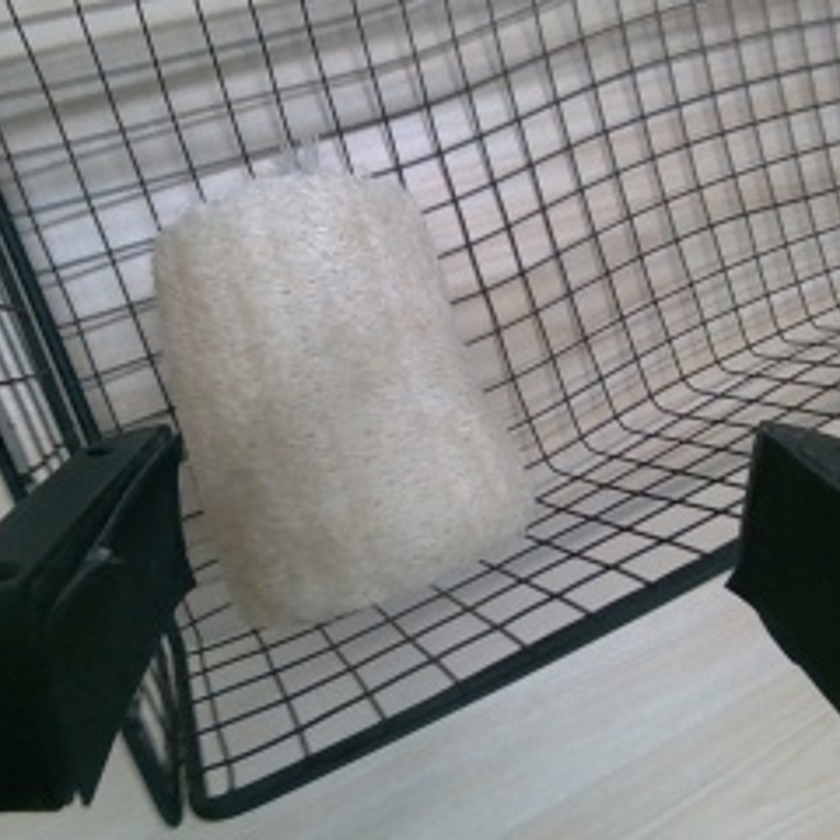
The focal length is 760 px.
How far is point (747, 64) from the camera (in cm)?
23.2
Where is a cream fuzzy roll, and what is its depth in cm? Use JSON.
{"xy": [365, 484], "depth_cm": 13.1}
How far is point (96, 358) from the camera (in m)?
0.18
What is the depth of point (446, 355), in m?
0.14
